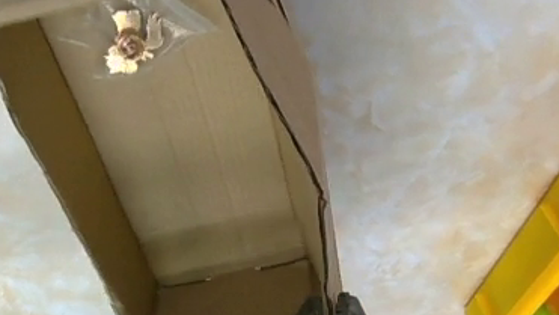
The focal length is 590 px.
- If the box near (184,168) were pushed to the right in the image, would it end up nearer the photo's centre?
(A) yes
(B) no
- (A)
- Sorting the image centre and the box near (184,168) by x descending, which comes first, the centre or the object?
(A) the centre
(B) the object
- (A)
